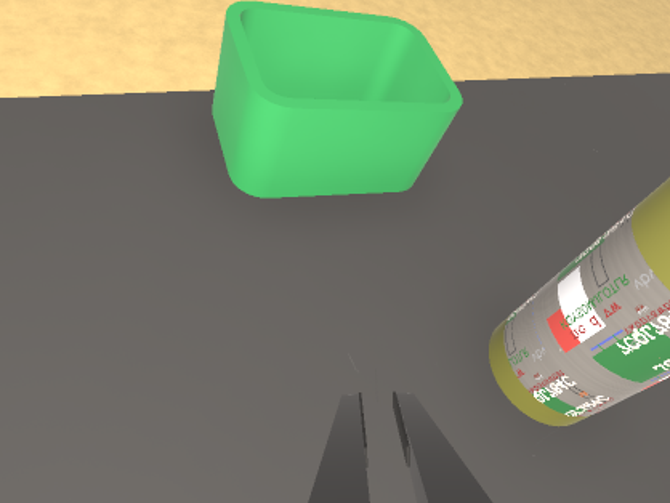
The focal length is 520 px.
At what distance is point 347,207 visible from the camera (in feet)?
1.00

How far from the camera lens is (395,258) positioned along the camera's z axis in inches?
11.49

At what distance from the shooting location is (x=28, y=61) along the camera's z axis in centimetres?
150.9

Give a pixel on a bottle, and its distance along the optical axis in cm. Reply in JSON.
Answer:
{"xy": [633, 301], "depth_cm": 19.2}

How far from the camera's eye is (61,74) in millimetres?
1519

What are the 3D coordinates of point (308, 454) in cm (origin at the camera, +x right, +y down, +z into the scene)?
(-1.1, 8.4, 21.6)

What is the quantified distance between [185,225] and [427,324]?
135 mm

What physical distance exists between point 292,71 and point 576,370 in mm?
230

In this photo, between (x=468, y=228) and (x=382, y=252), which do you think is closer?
(x=382, y=252)

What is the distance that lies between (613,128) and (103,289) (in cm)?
43.0

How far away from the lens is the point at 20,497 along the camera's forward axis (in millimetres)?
179

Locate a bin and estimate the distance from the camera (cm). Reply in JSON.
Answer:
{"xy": [327, 132], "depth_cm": 26.0}

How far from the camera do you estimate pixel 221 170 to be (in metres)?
0.29

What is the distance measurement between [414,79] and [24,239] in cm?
22.9

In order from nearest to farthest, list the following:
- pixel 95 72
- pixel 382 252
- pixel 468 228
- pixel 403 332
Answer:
pixel 403 332 < pixel 382 252 < pixel 468 228 < pixel 95 72

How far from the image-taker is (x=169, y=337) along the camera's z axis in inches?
8.93

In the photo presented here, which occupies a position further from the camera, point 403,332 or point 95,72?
point 95,72

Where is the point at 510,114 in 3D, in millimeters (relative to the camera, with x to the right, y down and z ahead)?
(141, -110, 417)

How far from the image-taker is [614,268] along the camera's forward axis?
19.9 centimetres
